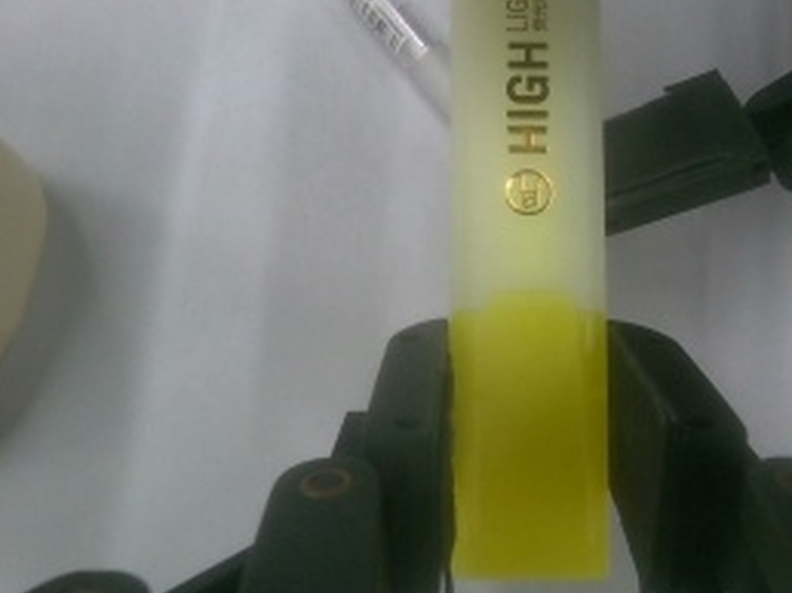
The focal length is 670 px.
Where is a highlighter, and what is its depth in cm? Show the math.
Pixel: (529, 333)
Endpoints: (452, 273), (603, 273)
Span in the image = 603 − 452 = 151 px
True span ≈ 1.9 cm
Depth = focal length × true span / span in the image = 670 × 1.9 / 151 = 8.4 cm
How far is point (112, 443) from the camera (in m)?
0.149
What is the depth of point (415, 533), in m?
0.072
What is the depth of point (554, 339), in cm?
8.1
